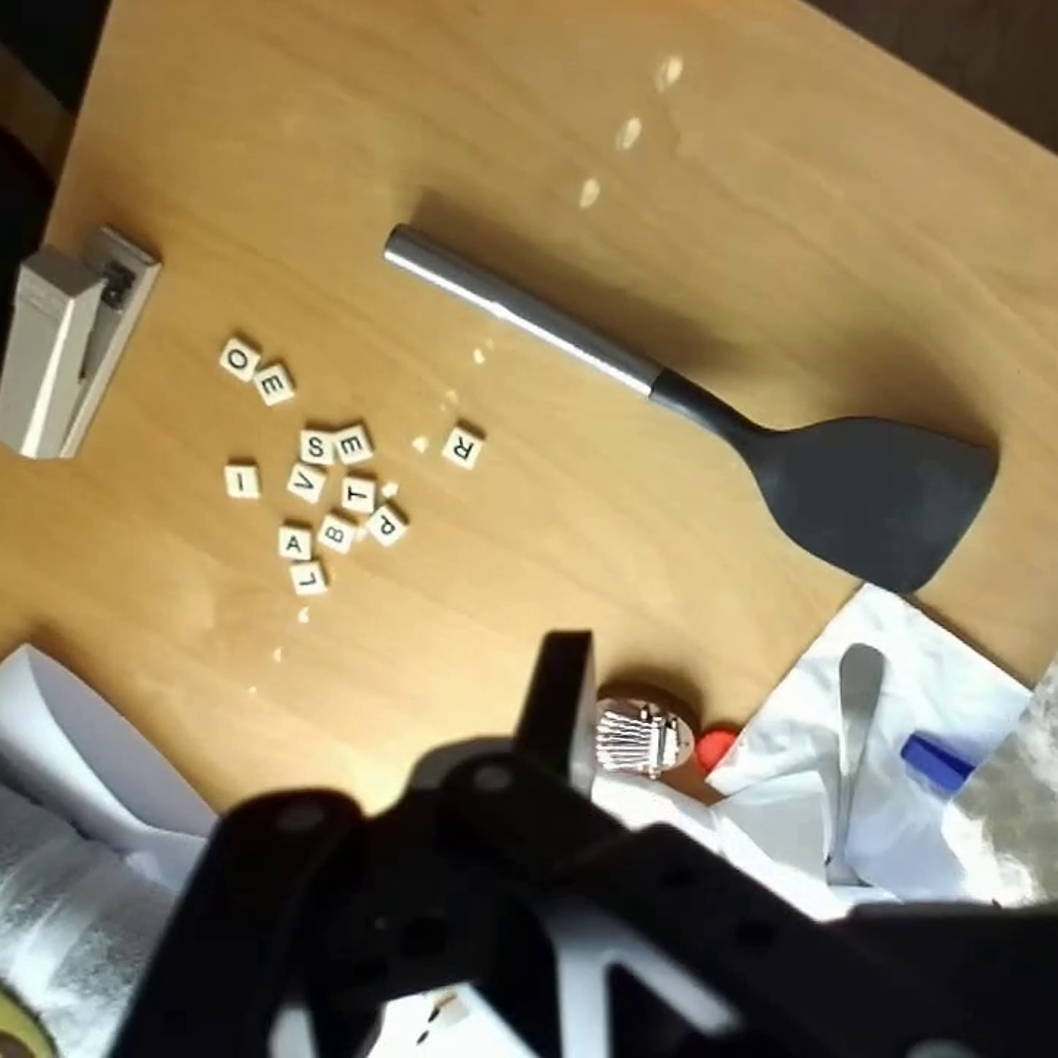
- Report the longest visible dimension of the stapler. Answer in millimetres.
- Around 137 mm
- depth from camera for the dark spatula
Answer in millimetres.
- Around 555 mm
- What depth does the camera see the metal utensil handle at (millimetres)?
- Around 617 mm
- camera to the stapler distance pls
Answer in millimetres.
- Around 581 mm
